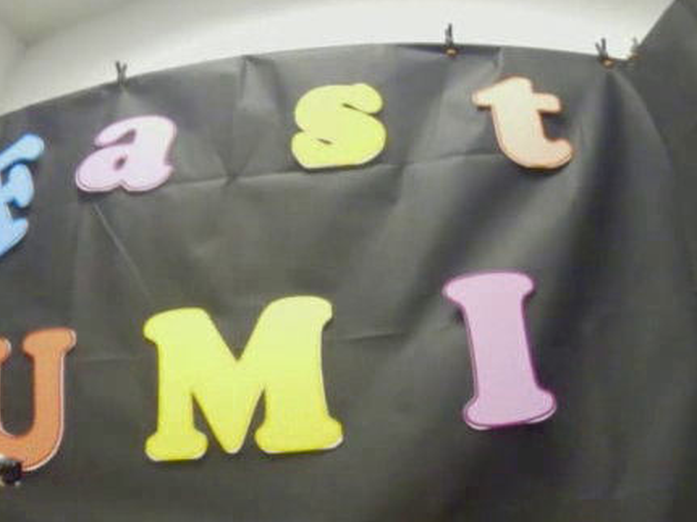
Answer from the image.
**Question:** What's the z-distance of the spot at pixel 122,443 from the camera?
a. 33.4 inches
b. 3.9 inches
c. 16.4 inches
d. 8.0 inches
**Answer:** a

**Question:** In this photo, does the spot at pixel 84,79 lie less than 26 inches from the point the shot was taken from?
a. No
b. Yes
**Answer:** a

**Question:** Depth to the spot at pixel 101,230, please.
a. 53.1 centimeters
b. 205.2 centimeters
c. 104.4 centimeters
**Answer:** c

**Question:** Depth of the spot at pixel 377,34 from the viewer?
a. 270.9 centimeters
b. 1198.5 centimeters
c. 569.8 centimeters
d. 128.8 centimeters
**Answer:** d

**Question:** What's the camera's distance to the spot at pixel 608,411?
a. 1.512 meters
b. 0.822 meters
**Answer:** b

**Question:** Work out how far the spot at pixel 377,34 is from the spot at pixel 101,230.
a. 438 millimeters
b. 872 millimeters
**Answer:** b

